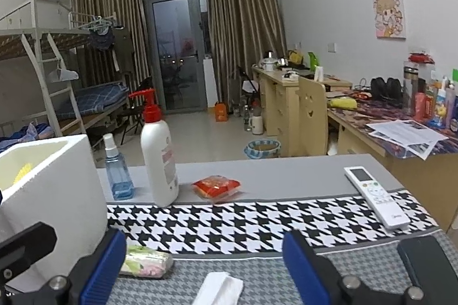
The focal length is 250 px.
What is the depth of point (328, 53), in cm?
191.0
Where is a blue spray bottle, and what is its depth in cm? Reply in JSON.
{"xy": [117, 169], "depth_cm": 44.6}
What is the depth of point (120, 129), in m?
3.53
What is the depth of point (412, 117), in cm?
76.2
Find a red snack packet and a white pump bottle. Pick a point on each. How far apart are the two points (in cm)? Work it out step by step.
Red snack packet: pixel (216, 187), depth: about 42.9 cm
White pump bottle: pixel (159, 166), depth: about 39.6 cm
Gap in the image plane: about 10.0 cm
Depth gap = 42.9 - 39.6 = 3.3 cm
Straight-line distance = sqrt(gap in the image plane^2 + depth gap^2) = sqrt(10.0^2 + 3.3^2) = 10.5 cm
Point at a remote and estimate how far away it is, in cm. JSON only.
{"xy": [376, 195], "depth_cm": 34.4}
